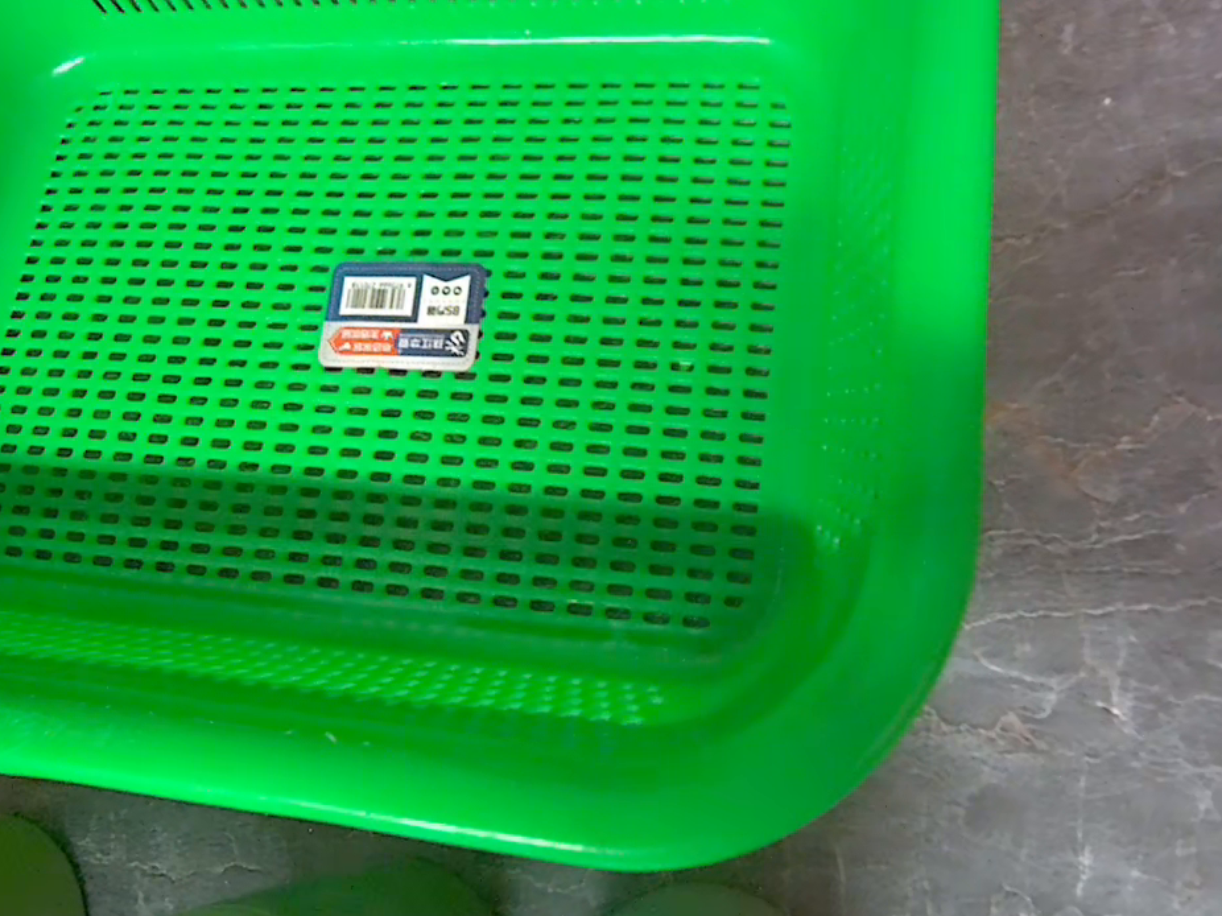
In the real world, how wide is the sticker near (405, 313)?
34mm
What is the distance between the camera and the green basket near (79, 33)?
334mm
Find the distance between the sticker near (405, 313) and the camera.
297mm
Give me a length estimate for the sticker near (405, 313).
56mm
